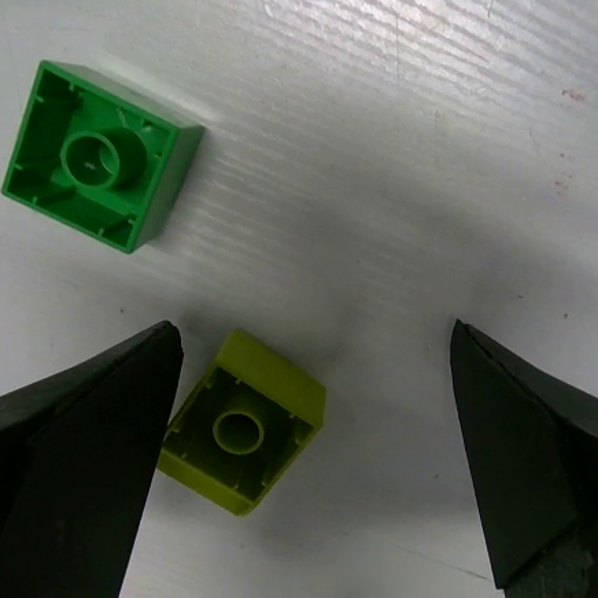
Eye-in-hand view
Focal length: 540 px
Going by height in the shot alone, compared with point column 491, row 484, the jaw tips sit higher.
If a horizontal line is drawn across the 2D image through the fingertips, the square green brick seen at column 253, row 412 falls below it.
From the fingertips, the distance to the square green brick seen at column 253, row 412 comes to 3 cm.
